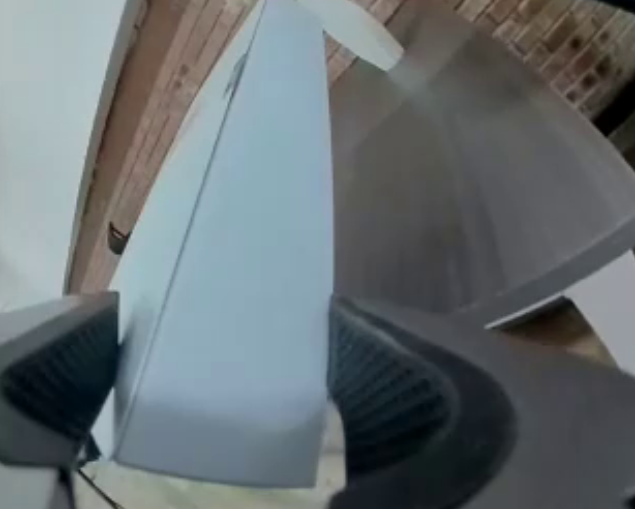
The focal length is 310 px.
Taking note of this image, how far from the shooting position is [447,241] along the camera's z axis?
9.10 inches

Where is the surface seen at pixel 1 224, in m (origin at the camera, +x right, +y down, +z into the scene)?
(-3.055, -0.037, 2.121)

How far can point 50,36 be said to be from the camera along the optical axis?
2.155 ft

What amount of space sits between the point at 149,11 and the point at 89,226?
5.601 feet

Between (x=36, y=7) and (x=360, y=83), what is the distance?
118.8cm

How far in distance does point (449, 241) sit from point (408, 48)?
43.9 cm

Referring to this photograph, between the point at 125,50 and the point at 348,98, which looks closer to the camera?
the point at 348,98

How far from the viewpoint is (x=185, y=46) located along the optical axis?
0.81m

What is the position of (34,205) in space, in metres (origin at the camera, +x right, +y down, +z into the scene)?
(-1.951, -0.199, 1.612)

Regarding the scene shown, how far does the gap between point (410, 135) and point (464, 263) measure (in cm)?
19.9

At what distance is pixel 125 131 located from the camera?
113.3cm

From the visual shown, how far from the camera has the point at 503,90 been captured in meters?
0.24

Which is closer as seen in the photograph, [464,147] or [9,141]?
[464,147]

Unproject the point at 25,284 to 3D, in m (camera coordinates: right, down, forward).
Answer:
(-4.020, 0.781, 3.386)

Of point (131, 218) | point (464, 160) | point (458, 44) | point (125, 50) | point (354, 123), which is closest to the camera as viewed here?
point (464, 160)

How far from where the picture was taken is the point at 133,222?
1.67 m

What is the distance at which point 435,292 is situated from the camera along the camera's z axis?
0.22 m

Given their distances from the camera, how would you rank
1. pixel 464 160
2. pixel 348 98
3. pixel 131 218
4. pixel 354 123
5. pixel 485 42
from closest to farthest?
pixel 464 160
pixel 485 42
pixel 354 123
pixel 348 98
pixel 131 218

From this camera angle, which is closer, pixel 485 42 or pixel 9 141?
pixel 485 42

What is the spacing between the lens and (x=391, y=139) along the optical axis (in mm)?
388

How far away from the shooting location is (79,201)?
1.46 m

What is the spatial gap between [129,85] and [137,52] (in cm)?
16.8

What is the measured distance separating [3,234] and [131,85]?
9.850 ft
